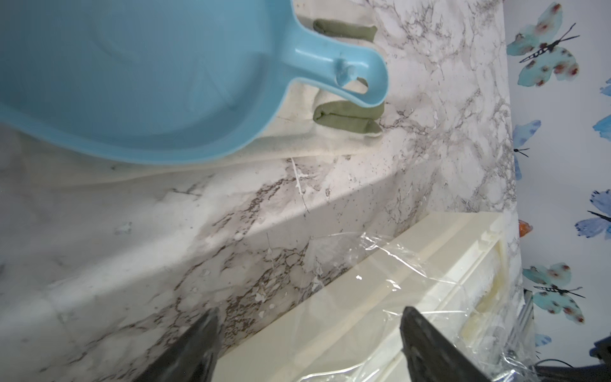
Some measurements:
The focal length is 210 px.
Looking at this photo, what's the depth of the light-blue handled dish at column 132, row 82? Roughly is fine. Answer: 111 mm
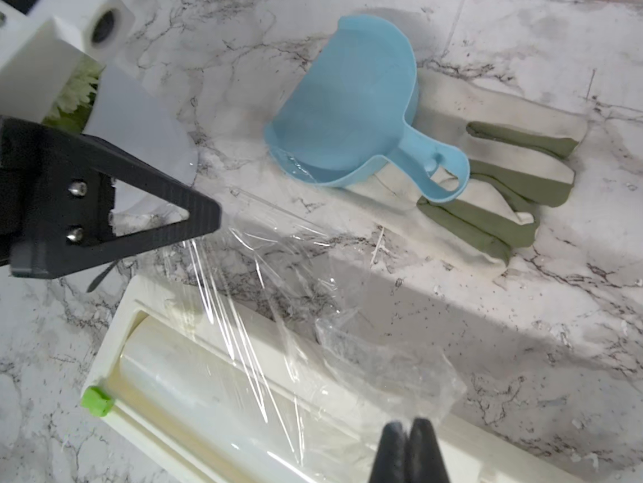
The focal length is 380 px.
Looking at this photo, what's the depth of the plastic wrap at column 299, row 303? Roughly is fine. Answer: 329 mm
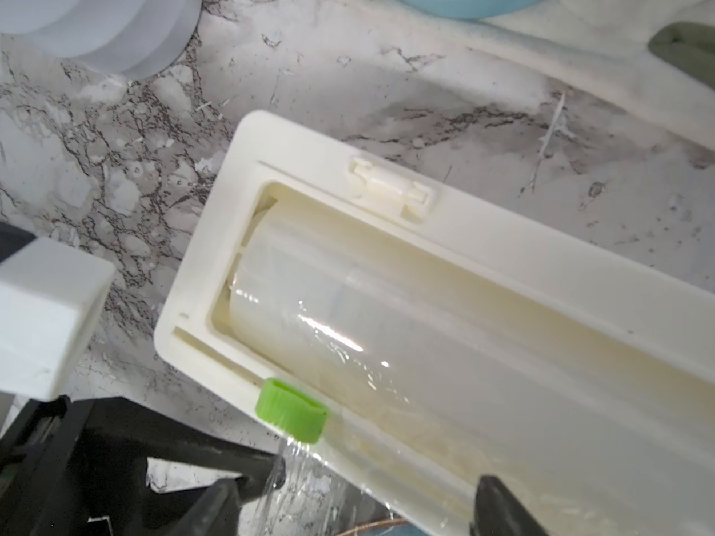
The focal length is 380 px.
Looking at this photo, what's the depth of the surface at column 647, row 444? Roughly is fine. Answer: 101 mm
